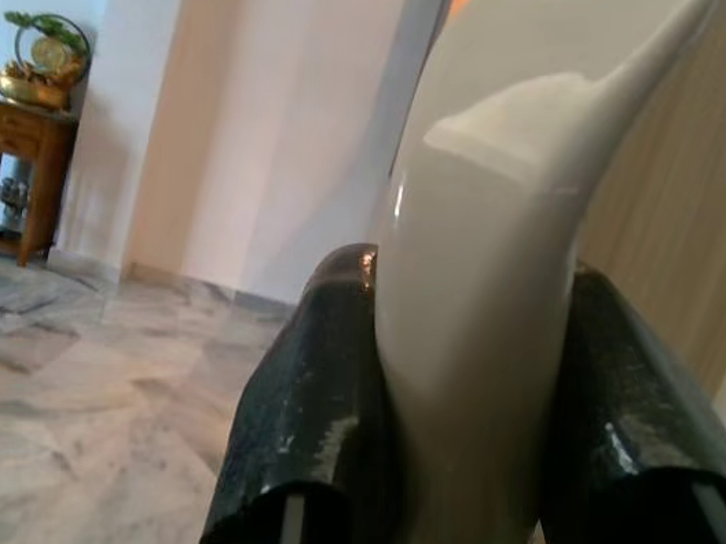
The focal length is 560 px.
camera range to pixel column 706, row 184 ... 84.5 cm.
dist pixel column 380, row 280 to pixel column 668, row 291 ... 95.4 cm.
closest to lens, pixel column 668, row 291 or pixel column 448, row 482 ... Pixel column 448, row 482.
